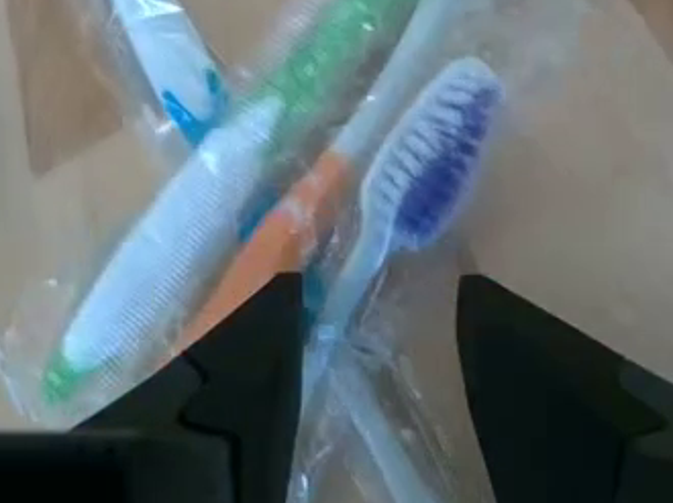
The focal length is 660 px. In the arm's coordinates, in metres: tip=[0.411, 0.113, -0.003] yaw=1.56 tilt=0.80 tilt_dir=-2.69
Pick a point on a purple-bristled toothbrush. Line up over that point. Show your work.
Purple-bristled toothbrush: at (425, 174)
Spot straight below the gripper: (396, 306)
Error right in the image ≈ 0.009 m
Error up in the image ≈ 0.021 m
Image right, in the arm's axes = (cos(yaw), sin(yaw)) = (cos(1.56), sin(1.56)) = (0.011, 1.000)
Image up, in the arm's axes = (-sin(yaw), cos(yaw)) = (-1.000, 0.011)
Move = error right × image right + error up × image up = 0.009 × (0.011, 1.000) + 0.021 × (-1.000, 0.011) = (-0.021, 0.009) m
New position = tip + move = (0.411, 0.113) + (-0.021, 0.009) = (0.390, 0.122) m
Length of the move = √((-0.021)² + 0.009²) = 0.023 m
Lined up before the move (within 0.02 m)? 0.023 ≥ 0.02, so no
